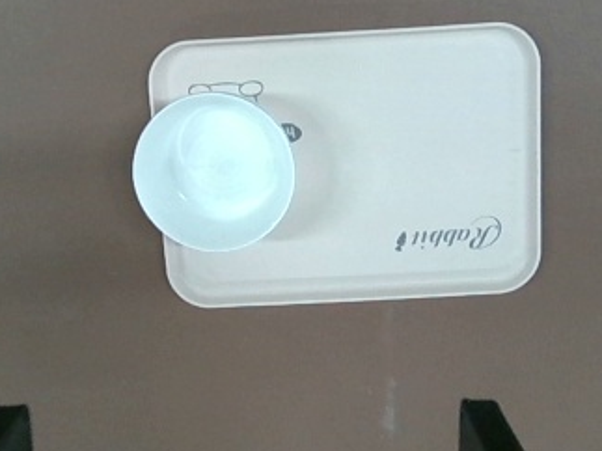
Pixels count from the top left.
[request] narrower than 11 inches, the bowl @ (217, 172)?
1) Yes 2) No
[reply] 1
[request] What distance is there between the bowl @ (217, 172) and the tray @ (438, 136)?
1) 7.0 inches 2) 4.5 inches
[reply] 1
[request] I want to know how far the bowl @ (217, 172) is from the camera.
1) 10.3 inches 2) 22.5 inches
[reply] 2
